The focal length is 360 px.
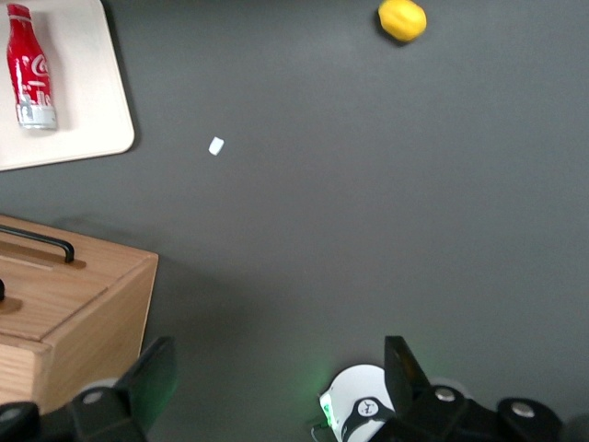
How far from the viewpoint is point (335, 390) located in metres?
0.741

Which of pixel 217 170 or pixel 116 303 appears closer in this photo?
pixel 116 303

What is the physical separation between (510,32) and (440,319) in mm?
561

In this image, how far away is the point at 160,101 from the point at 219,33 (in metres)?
0.157

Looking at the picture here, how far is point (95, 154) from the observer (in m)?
0.642

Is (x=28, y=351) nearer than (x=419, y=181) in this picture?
Yes

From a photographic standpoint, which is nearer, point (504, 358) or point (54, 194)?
point (54, 194)

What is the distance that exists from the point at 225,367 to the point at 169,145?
466mm

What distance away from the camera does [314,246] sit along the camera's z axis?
2.288 feet

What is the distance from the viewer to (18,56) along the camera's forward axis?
56.5 centimetres

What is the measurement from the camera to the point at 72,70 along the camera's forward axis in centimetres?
61.2

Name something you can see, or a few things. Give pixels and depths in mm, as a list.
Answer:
- tray (83, 110): 627 mm

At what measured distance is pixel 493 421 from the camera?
9.2 centimetres

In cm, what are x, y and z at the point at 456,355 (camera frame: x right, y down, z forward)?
(34.1, 29.1, 76.3)

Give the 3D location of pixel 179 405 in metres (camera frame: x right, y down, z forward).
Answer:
(-0.257, 0.399, 0.762)

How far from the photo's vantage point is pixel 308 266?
0.706 m

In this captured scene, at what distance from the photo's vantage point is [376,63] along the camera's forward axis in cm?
62.9

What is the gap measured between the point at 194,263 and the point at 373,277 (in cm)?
35.6
